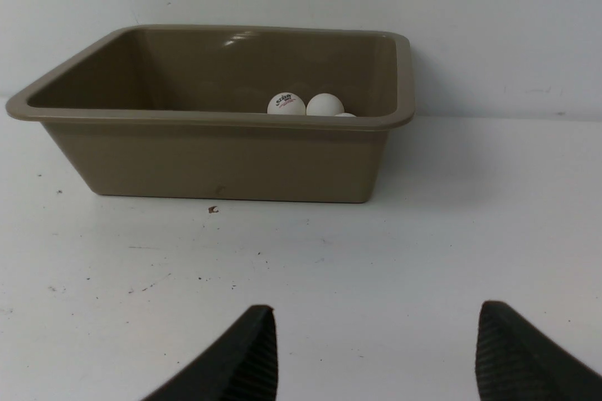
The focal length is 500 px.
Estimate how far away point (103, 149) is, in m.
0.39
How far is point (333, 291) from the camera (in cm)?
34.5
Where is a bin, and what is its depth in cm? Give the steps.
Pixel: (217, 161)
Opposite edges: (6, 105), (412, 118)
Span in pixels = √((412 - 6)² + (118 - 105)²) = 406 px
Real span ≈ 29.7 cm
Depth = focal length · real span / span in pixels = 500 · 29.7 / 406 = 36.6 cm
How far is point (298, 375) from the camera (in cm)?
28.9
